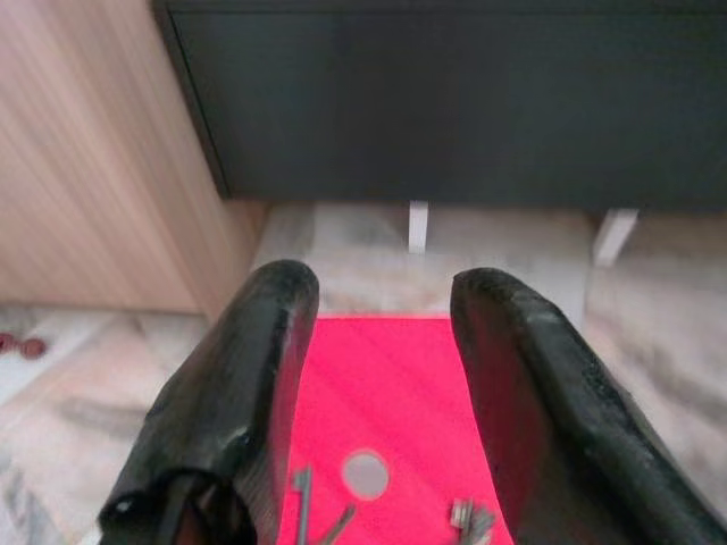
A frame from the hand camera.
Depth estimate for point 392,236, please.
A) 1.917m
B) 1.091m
B
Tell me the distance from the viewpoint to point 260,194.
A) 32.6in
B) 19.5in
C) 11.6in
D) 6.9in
A
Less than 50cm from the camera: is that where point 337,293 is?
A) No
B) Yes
A
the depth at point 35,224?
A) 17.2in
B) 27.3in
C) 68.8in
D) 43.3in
B
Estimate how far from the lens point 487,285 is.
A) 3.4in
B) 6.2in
A
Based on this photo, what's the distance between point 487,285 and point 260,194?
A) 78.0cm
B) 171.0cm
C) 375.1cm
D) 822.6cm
A
